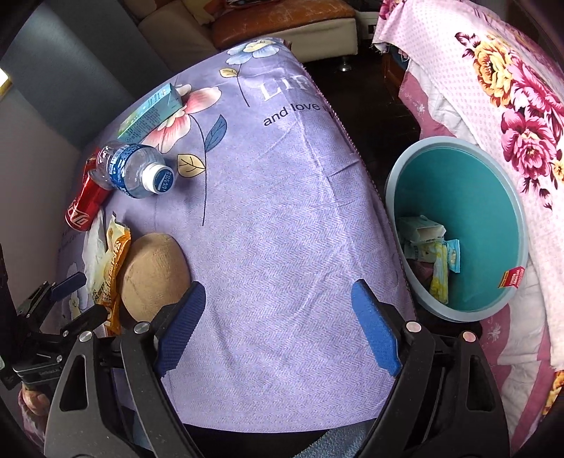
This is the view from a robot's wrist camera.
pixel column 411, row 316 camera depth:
15 centimetres.
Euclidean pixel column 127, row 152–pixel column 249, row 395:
27 centimetres.
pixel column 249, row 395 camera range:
14 centimetres.
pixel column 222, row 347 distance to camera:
16 centimetres.
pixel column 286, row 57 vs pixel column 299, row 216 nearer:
Pixel column 299, row 216.
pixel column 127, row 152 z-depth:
19 centimetres.
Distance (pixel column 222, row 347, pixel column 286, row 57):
39 centimetres.
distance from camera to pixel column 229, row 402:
14 centimetres.
